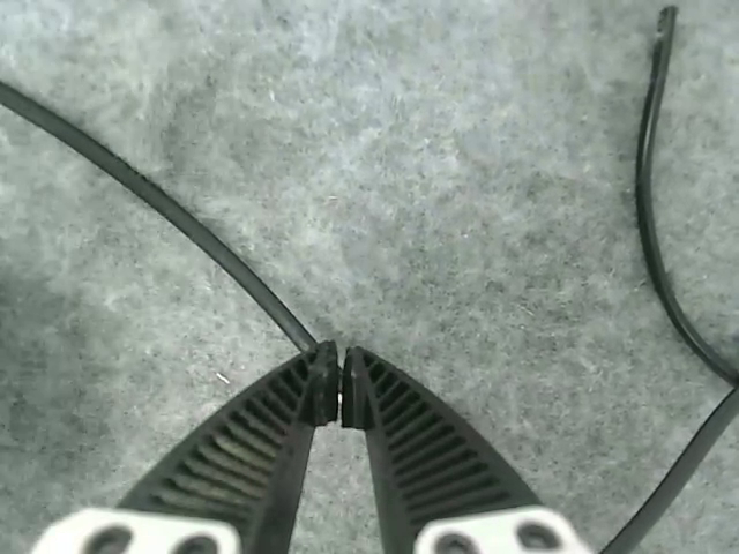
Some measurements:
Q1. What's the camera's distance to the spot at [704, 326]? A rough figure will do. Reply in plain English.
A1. From the lens, the spot at [704, 326] is about 0.16 metres away.

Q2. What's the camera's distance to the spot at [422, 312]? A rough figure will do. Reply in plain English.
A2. From the lens, the spot at [422, 312] is about 0.15 metres away.

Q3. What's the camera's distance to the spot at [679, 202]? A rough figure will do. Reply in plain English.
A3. From the lens, the spot at [679, 202] is about 0.15 metres away.

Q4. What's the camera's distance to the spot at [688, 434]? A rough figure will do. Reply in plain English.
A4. From the lens, the spot at [688, 434] is about 0.16 metres away.

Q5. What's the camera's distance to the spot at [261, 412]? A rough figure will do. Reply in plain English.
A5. From the lens, the spot at [261, 412] is about 0.10 metres away.

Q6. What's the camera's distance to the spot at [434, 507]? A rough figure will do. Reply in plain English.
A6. From the lens, the spot at [434, 507] is about 0.08 metres away.

